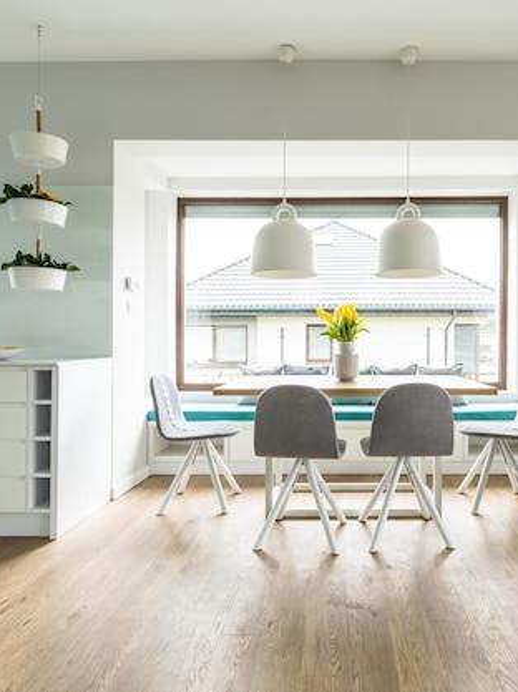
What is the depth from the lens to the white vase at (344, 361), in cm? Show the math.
Edge pixels: (346, 341), (345, 382)
Real size across the view ~ 24.8 cm
Size in the image = sqrt((346 - 345)**2 + (382 - 341)**2) = 41 px
Focal length ~ 550 px
Distance = focal length * real size / size in the image = 550 * 24.8 / 41 = 332.7 cm
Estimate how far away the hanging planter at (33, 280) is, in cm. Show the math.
Edge pixels: (7, 276), (66, 279)
Real size across the view ~ 34.1 cm
Size in the image = sqrt((66 - 7)**2 + (279 - 276)**2) = 59 px
Distance = focal length * real size / size in the image = 550 * 34.1 / 59 = 317.9 cm
